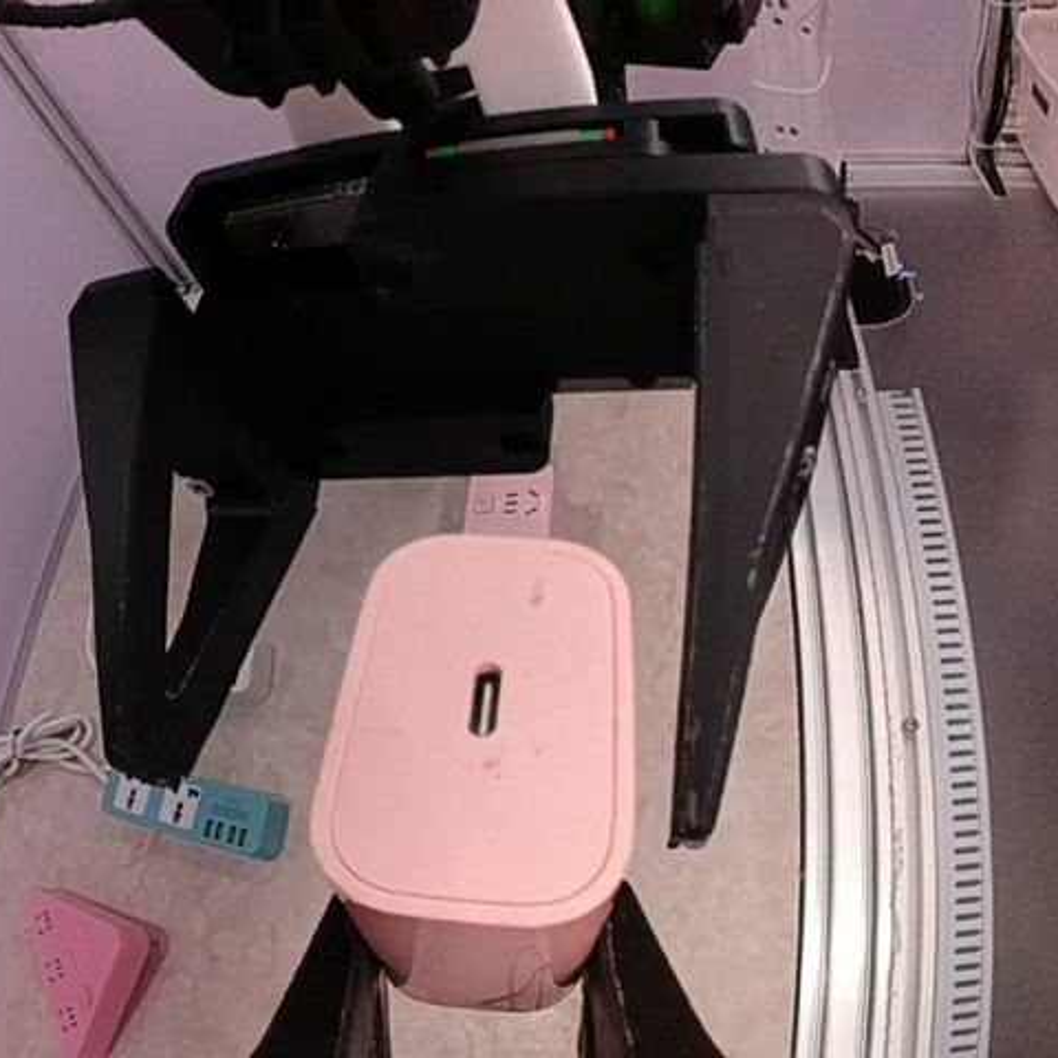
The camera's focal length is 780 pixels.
If I drag the pink charger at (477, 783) straight toward the pink power strip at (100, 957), which way does it move in the image, left or right?
left

After a quarter turn clockwise of the image, which of the pink charger or the pink power strip lies closer to the left edge?
the pink power strip

Would a camera move just long enough to touch the pink power strip be too short to touch the pink charger?
no

Were the pink charger and the pink power strip swapped, would the camera then see the pink power strip to the right or left of the pink charger?
right

If the two were slid sideways, each keeping its distance from the camera, until they overlapped in the picture, which of the pink charger or the pink power strip would be on top?
the pink charger

